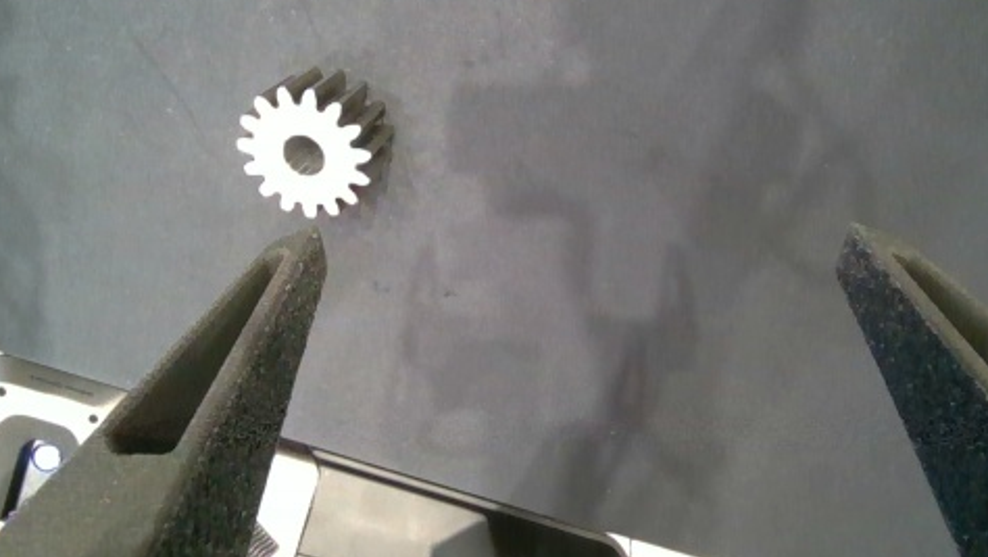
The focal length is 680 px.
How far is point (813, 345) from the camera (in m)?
0.293
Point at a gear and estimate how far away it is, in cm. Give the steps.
Position in the image: (313, 124)
Edges: (255, 98), (369, 179)
Apparent size = √((369 - 255)² + (179 - 98)²) = 140 px
Physical size ≈ 4.8 cm
Depth = focal length · physical size / apparent size = 680 · 4.8 / 140 = 23.3 cm
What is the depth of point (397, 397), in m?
0.339
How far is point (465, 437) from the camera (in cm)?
34.7
